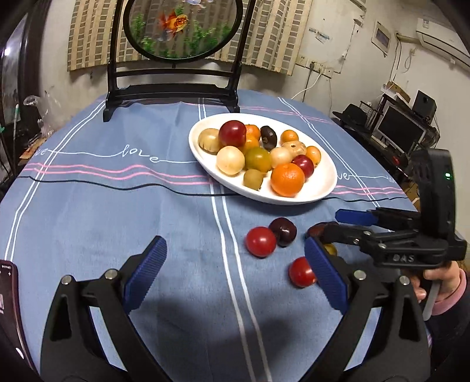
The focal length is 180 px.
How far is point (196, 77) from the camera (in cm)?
94.8
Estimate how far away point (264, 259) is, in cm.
17.6
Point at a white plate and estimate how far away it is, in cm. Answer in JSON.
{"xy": [325, 188], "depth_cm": 24.6}
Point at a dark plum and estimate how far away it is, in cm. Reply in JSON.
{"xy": [282, 231], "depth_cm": 18.5}
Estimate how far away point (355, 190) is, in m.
0.301
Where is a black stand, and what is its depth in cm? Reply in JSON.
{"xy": [176, 88], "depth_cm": 41.2}
